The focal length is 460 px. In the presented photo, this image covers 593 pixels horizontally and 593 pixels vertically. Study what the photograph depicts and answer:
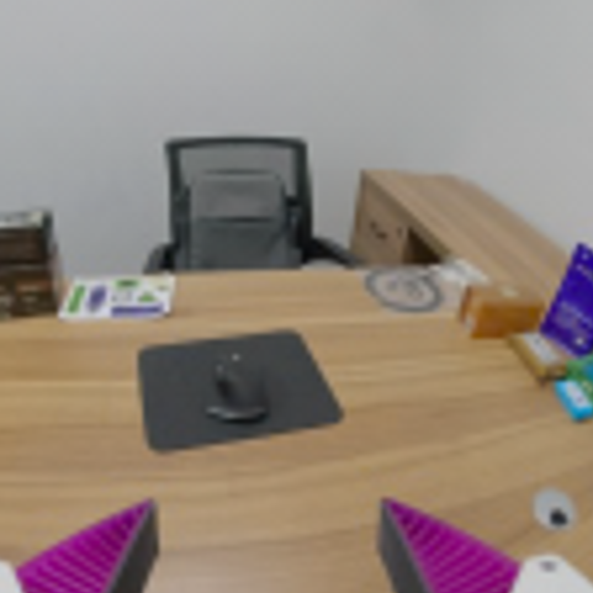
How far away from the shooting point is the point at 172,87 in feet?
5.521

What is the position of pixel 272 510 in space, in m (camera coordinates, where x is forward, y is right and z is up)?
(0.461, -0.024, -0.230)

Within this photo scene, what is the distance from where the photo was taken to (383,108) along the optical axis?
75.86 inches

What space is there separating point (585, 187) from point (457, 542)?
55.76 inches

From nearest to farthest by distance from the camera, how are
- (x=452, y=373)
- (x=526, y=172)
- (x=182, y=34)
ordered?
(x=452, y=373) < (x=526, y=172) < (x=182, y=34)

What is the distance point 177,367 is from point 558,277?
969 millimetres

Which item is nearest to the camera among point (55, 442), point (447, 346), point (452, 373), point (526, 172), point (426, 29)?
point (55, 442)

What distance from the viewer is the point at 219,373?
0.585 metres

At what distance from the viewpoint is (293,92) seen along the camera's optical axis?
71.27 inches

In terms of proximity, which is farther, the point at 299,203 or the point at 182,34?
the point at 182,34

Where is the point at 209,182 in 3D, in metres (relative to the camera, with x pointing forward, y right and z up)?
(1.195, -0.228, 0.306)

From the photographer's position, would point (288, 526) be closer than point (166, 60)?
Yes

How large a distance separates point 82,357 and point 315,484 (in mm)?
393

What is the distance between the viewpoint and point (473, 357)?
741 millimetres

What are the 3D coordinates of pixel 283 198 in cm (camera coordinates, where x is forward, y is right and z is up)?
(128.2, -3.5, 27.6)

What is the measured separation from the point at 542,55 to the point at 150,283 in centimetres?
142.7

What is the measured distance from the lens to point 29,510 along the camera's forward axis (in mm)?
405

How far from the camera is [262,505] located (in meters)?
0.466

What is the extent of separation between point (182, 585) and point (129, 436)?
0.684 feet

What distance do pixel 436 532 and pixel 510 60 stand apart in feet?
5.780

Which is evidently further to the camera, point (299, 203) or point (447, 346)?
point (299, 203)

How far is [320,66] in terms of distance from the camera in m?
1.772

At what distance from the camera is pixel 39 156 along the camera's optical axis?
167.1 centimetres
